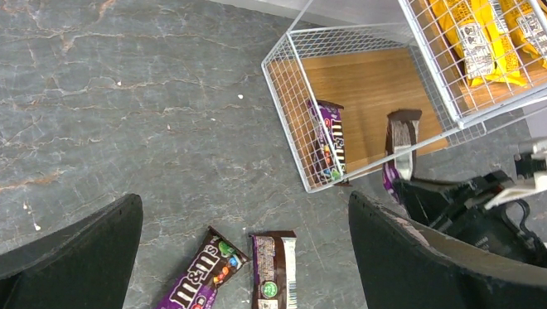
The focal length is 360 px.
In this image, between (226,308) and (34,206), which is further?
(226,308)

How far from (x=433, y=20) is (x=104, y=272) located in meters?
0.30

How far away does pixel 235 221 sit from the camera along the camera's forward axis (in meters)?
0.44

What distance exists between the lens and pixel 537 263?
33.8 cm

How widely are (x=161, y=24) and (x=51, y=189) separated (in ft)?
0.83

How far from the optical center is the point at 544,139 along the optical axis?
0.34 metres

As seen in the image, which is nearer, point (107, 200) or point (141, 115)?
point (107, 200)

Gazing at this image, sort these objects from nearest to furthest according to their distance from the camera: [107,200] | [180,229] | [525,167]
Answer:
[525,167], [107,200], [180,229]

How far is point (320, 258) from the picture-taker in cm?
47.4

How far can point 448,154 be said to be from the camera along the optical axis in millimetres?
640

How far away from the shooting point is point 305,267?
0.46 meters

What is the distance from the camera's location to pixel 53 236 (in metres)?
0.09

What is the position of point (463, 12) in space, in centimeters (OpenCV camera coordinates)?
(14.7, -11.1, 28.8)

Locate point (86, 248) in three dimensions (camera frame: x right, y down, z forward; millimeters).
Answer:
(-51, 26, 94)

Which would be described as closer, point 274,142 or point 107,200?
point 107,200

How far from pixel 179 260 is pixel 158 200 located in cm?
7.2

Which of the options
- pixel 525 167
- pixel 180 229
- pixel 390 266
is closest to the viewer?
pixel 390 266

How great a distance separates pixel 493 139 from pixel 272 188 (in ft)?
1.60

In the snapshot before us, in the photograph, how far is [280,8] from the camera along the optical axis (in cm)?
57.3

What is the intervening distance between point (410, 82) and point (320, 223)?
1.025 ft

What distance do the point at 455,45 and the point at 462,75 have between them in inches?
0.95

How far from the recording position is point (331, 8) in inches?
24.13

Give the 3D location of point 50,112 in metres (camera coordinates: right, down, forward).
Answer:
(-0.249, -0.047, 0.380)
